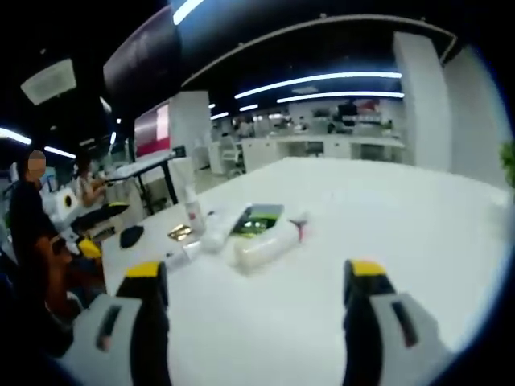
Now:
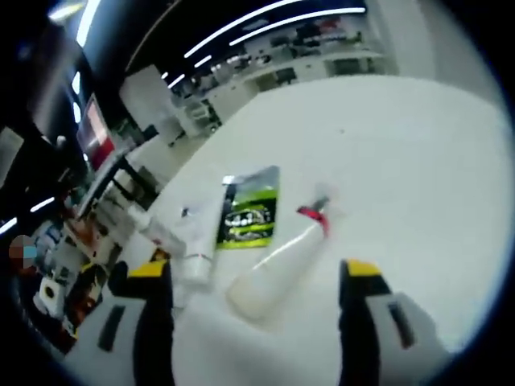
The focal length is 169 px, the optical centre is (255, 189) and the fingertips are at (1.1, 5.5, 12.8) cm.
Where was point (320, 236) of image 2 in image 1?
[296, 236]
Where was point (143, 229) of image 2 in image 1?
[190, 203]
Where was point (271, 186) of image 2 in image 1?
[276, 213]
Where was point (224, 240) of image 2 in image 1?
[236, 232]
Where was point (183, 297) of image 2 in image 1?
[194, 254]
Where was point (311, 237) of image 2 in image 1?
[291, 234]
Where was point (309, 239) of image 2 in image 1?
[289, 235]
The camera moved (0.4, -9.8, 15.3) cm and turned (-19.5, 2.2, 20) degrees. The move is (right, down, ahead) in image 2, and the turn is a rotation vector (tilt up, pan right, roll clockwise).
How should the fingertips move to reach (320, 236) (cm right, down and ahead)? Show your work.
In image 1: (296, 236)
Lens distortion: small
With the camera's turn undone = (296, 236) rotated by (19.5, -2.2, -20) degrees = (292, 163)
Shift in y = 163 - 236 = -73 px
Pixels from centre = 163 - 189 = -26 px
Depth = (focal length * move down - pixels from centre * move ahead) / shift = (169 * (-9.8) - (-26) * 15.3) / (-73) = (-1656.2 - (-397.8)) / (-73) = -1258.4 / (-73) = 17.2 cm
Right of the camera ≈ 7.3 cm
Down from the camera ≈ 5.3 cm
From the fingertips = (right, down, depth) - fingertips = (7.3, 5.3, 17.2) - (1.1, 5.5, 12.8) = (6.2, -0.2, 4.4) cm
Would closing now pinch that exact spot? no
